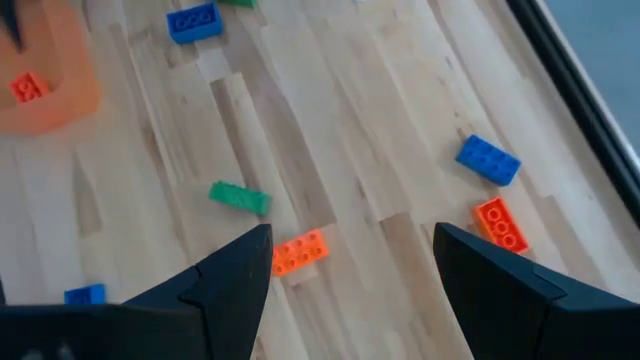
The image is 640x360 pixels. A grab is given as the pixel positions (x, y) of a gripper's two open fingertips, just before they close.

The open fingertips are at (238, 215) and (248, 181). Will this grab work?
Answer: Yes

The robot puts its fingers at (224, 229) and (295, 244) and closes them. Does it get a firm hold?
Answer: No

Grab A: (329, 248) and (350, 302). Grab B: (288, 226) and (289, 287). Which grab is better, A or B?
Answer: B

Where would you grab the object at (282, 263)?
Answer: [[291, 230], [309, 272]]

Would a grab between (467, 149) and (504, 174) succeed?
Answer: No

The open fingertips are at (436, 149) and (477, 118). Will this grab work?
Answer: No

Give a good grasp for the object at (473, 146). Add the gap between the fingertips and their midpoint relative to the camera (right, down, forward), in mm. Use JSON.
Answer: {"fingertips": [[457, 141], [514, 182]], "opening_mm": 83, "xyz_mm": [194, -23, 393]}

